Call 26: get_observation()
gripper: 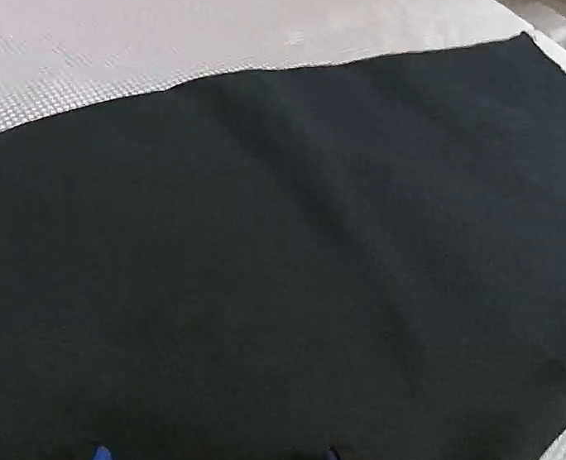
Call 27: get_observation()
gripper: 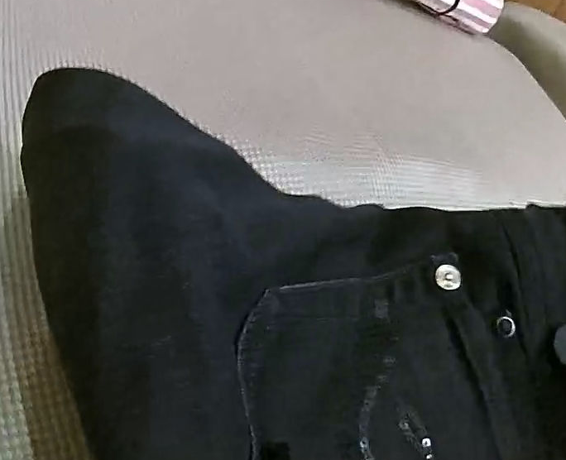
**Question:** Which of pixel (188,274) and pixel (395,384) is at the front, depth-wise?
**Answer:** pixel (188,274)

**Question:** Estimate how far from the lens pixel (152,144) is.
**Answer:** 14.3 centimetres

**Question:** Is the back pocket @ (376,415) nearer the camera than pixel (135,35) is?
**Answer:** yes

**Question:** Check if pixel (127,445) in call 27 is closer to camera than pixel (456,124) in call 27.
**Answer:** yes

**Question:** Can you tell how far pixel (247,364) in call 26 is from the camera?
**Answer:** 13.9 centimetres

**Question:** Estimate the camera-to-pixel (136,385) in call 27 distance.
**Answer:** 10.3 centimetres

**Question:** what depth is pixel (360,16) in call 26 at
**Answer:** 33.7 centimetres

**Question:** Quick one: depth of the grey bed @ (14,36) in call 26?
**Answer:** 25.0 centimetres

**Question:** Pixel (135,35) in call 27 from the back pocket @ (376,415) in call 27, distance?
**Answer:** 22.8 centimetres

